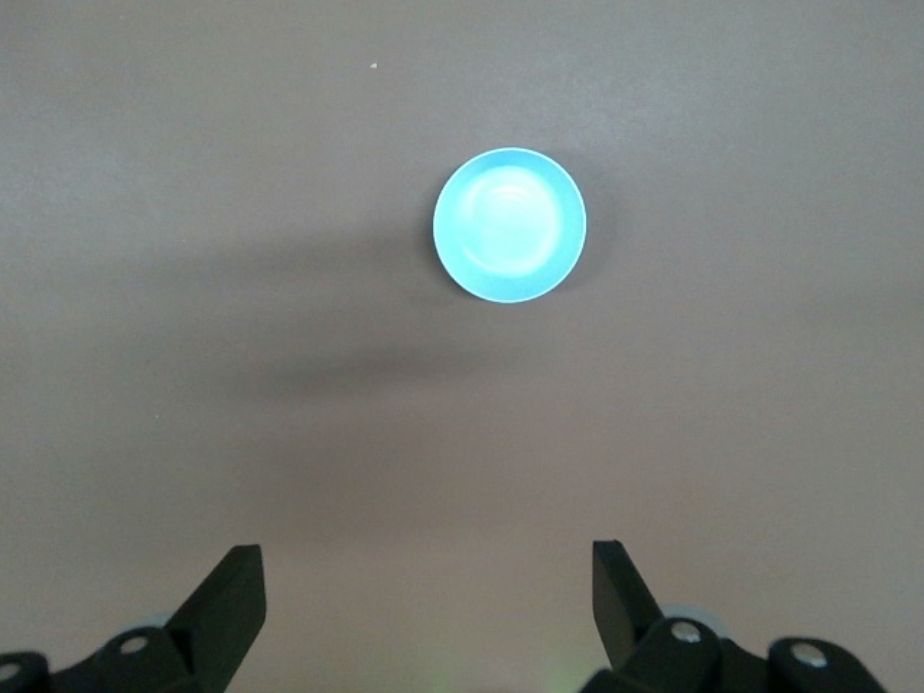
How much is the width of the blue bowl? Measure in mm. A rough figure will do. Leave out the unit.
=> 123
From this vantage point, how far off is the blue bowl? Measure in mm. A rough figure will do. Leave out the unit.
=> 473
